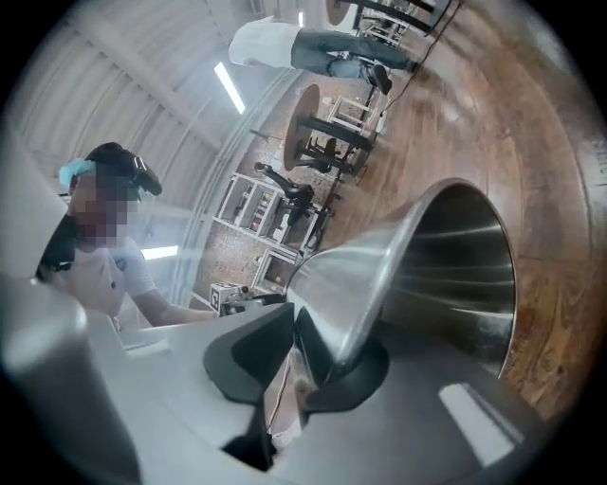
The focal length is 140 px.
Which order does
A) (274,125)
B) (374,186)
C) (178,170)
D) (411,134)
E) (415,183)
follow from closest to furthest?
(415,183)
(411,134)
(374,186)
(178,170)
(274,125)

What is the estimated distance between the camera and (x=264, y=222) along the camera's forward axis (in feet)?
6.99

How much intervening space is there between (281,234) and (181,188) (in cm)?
206.6

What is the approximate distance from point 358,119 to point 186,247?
15.570 ft

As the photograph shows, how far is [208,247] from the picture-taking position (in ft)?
8.76

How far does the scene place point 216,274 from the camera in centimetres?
267.3

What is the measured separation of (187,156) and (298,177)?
2.09 metres

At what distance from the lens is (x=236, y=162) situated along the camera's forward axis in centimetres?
264.8

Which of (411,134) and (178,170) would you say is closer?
(411,134)

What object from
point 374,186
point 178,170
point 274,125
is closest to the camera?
point 374,186

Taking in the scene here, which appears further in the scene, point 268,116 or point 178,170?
point 268,116

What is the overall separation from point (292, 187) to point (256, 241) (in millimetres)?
1488

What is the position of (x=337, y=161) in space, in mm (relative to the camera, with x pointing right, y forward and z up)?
(359, 1427, 842)

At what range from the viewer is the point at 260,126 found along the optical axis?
270.0cm

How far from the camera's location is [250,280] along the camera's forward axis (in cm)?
263.6

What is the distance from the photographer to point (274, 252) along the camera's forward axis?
217.9 centimetres

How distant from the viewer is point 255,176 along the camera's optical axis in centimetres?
269.7

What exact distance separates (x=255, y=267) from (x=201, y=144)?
2.57 metres

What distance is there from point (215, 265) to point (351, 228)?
9.489 feet

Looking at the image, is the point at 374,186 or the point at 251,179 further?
the point at 251,179

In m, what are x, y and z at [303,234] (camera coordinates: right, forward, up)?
(-0.020, 2.527, 0.076)

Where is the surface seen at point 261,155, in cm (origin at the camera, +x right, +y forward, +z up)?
(-90.7, 271.7, 175.9)

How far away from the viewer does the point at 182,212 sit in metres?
2.05
